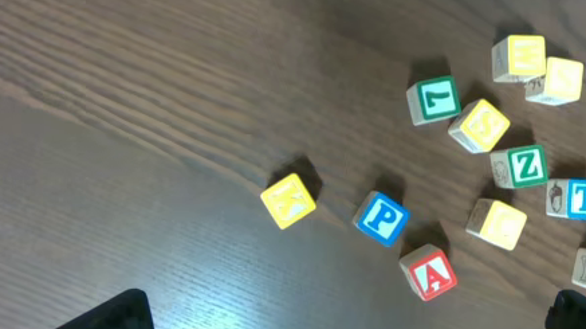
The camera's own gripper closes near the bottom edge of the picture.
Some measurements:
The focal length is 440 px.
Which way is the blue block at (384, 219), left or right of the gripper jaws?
right

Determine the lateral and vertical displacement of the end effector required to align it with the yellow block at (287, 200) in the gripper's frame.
left 4.2 cm / down 9.2 cm

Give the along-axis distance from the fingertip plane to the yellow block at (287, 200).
20.0 cm

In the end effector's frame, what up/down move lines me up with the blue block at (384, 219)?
down 10.8 cm

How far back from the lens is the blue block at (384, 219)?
32.2 cm

